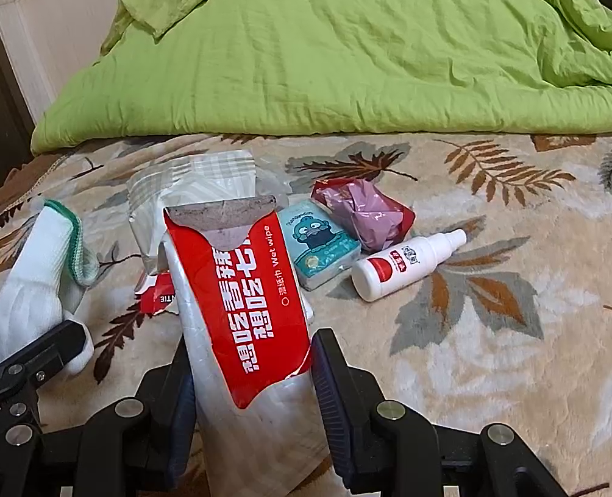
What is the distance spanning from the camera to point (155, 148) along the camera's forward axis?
50.3 cm

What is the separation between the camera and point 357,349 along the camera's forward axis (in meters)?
0.229

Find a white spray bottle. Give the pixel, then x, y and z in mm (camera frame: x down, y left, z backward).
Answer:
(405, 264), at (11, -69, -253)

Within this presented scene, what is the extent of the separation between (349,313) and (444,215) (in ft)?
0.460

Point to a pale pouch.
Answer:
(195, 198)

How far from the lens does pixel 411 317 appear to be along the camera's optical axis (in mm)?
245

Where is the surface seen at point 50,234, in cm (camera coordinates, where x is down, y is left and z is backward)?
(-0.7, 13.5, -16.6)

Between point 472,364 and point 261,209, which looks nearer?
point 261,209

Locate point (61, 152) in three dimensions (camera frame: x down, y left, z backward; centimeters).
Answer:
(-18.5, 46.3, -58.8)

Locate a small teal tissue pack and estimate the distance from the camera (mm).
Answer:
(316, 249), 283 mm

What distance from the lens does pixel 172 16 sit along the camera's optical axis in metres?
0.510

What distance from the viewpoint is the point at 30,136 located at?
900mm

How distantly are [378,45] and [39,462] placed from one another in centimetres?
58.7

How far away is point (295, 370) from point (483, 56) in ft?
1.861

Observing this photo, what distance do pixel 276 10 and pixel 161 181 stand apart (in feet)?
1.673

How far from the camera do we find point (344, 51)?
0.499 meters

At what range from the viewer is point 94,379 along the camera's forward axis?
0.216 m

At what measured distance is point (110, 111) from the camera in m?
0.519

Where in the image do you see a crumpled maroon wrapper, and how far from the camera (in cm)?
(362, 212), 27.6 cm

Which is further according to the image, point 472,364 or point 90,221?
point 90,221

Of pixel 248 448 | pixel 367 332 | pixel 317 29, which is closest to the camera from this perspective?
pixel 248 448
